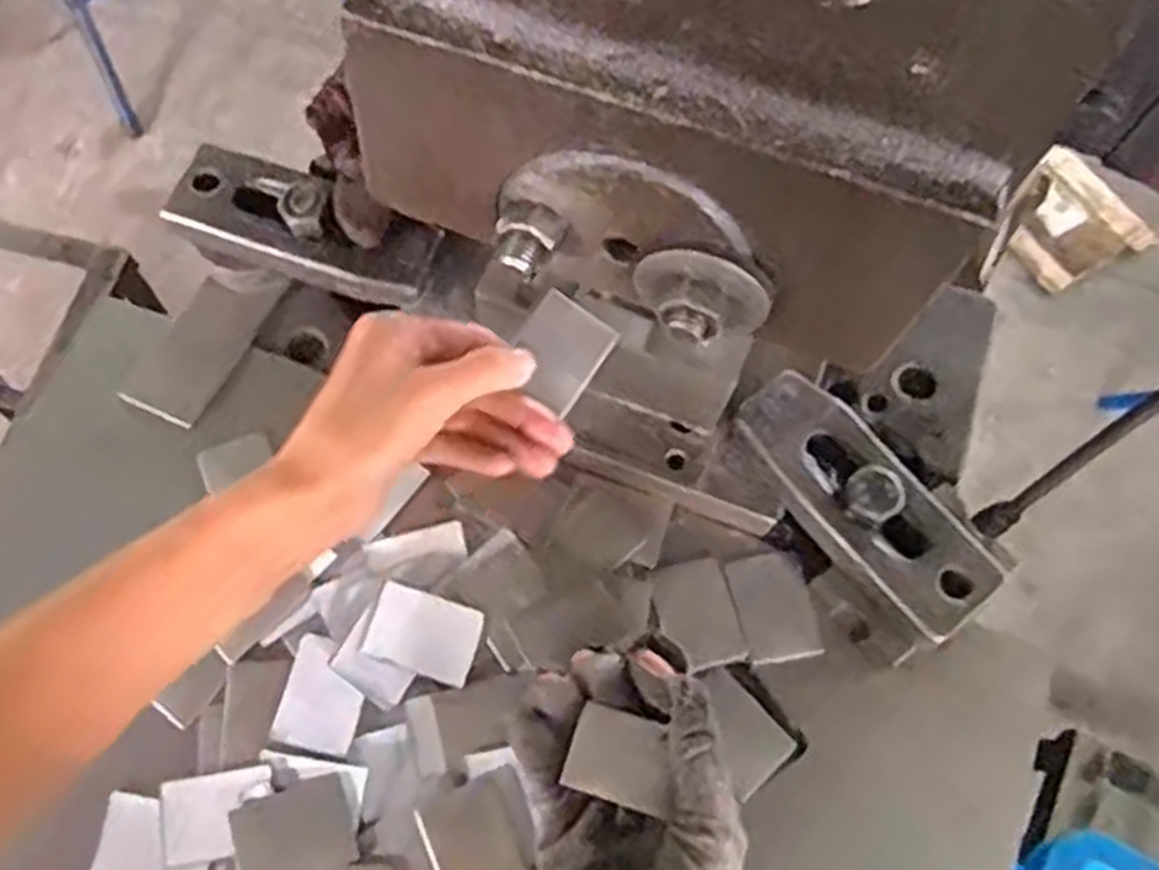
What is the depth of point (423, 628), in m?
0.433
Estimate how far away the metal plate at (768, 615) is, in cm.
45.3
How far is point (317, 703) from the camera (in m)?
0.427
